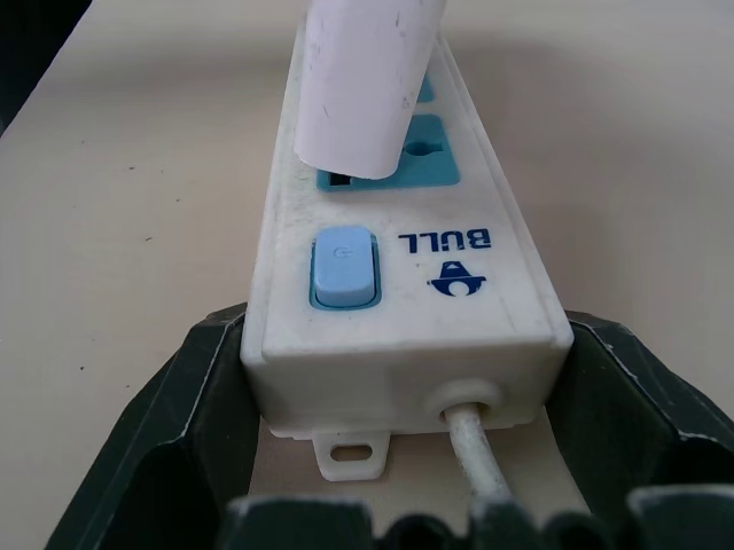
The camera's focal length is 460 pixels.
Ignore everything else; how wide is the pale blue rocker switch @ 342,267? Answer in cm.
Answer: I'd estimate 1.0 centimetres.
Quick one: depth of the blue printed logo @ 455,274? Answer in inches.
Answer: The blue printed logo @ 455,274 sits about 3.2 inches away.
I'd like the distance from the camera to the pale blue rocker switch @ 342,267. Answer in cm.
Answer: Depth: 7.9 centimetres.
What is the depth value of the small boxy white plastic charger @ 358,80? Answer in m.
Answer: The small boxy white plastic charger @ 358,80 sits about 0.081 metres away.
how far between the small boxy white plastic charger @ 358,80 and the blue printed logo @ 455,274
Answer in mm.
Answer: My estimate is 39 millimetres.
